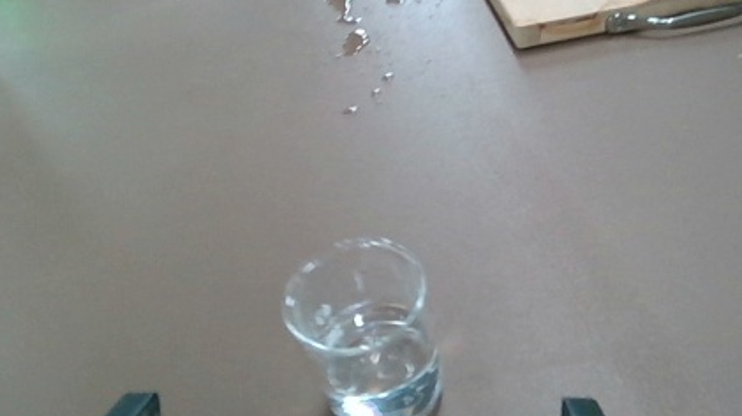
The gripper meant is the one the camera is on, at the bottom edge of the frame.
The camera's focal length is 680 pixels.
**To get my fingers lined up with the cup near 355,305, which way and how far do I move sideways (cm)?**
Left by 1.2 cm

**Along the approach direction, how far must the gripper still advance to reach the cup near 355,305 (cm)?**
13.0 cm

